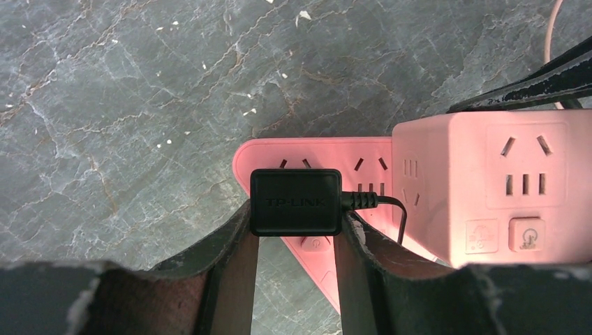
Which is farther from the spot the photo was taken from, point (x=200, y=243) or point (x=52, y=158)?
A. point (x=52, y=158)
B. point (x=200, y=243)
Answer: A
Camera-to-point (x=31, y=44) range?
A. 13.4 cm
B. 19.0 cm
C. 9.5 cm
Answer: B
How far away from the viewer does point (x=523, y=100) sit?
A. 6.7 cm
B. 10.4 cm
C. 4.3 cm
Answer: B
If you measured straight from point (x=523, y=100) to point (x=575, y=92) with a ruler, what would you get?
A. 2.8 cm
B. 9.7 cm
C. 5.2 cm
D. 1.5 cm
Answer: D
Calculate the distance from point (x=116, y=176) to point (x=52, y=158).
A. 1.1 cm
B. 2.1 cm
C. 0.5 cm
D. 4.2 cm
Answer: D
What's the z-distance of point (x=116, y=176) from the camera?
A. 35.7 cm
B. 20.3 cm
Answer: B
